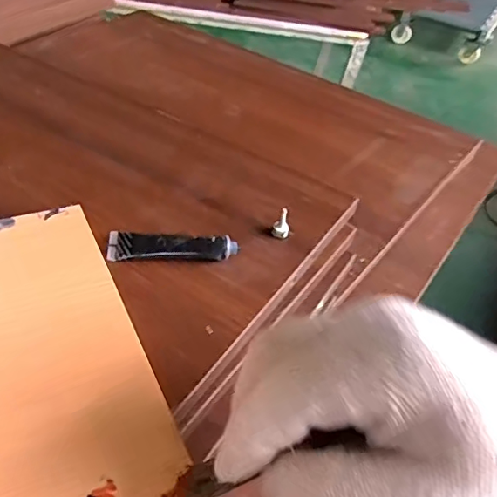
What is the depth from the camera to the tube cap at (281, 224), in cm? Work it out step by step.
Edges: (282, 207), (285, 238)
True size parallel to the image plane ≈ 2.4 cm
Apparent size = √((285 − 282)² + (238 − 207)²) = 31 px
Focal length ≈ 530 px
Depth = focal length × true size / apparent size = 530 × 2.4 / 31 = 41.0 cm
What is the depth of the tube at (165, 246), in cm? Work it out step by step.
Edges: (107, 245), (238, 251)
True size parallel to the image plane ≈ 9.5 cm
Apparent size = √((238 − 107)² + (251 − 245)²) = 131 px
Depth = focal length × true size / apparent size = 530 × 9.5 / 131 = 38.4 cm
